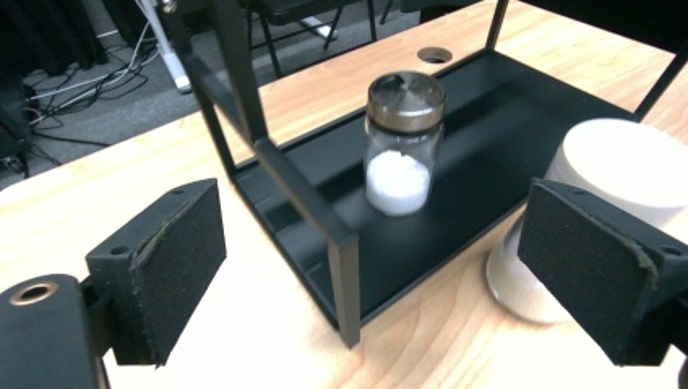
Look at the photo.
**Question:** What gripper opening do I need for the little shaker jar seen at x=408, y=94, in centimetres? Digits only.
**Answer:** 4.8

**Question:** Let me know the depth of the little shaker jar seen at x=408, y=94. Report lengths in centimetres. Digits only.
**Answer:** 22.8

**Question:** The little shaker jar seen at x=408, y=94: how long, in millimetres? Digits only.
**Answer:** 106

